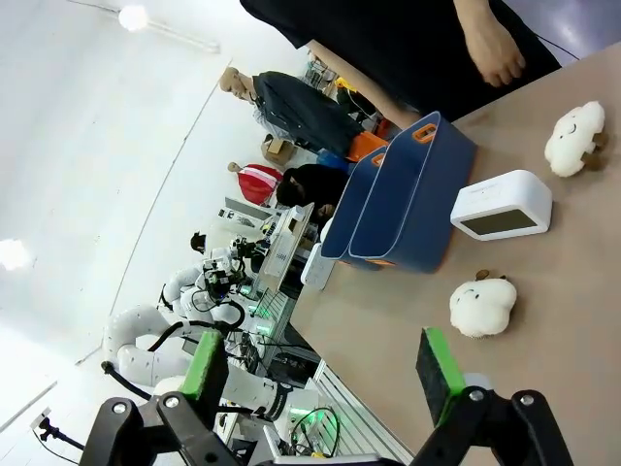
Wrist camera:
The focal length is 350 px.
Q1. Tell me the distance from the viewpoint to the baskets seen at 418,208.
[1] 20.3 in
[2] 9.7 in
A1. [1] 20.3 in

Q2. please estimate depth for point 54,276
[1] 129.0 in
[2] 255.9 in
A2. [1] 129.0 in

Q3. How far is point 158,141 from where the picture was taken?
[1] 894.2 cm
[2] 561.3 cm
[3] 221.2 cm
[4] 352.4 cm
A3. [4] 352.4 cm

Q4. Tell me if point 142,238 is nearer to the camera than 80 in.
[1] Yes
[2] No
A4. [2] No

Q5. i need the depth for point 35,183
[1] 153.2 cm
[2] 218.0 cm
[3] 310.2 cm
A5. [3] 310.2 cm

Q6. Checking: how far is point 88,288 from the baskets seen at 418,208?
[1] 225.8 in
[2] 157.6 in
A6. [2] 157.6 in

